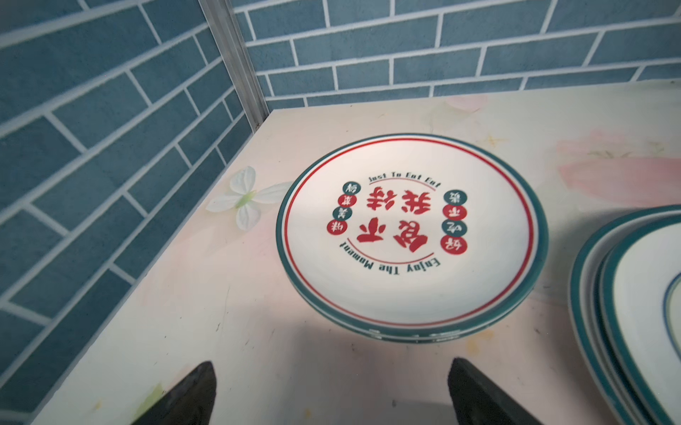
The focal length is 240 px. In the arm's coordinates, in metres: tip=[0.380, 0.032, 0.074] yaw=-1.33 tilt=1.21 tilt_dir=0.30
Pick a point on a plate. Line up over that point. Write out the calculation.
Plate: at (412, 235)
Going straight down, the gripper lands at: (346, 403)
Error right in the image: about 0.062 m
Error up in the image: about 0.104 m
Image right, in the arm's axes = (cos(yaw), sin(yaw)) = (cos(-1.33), sin(-1.33)) = (0.238, -0.971)
Image up, in the arm's axes = (-sin(yaw), cos(yaw)) = (0.971, 0.238)
Move = error right * image right + error up * image up = 0.062 * (0.238, -0.971) + 0.104 * (0.971, 0.238) = (0.116, -0.035) m
New position = tip + move = (0.380, 0.032) + (0.116, -0.035) = (0.496, -0.003) m
Length of the move = sqrt(0.116^2 + (-0.035)^2) = 0.121 m
Lined up before the move (within 0.02 m)? 0.121 >= 0.02, so no
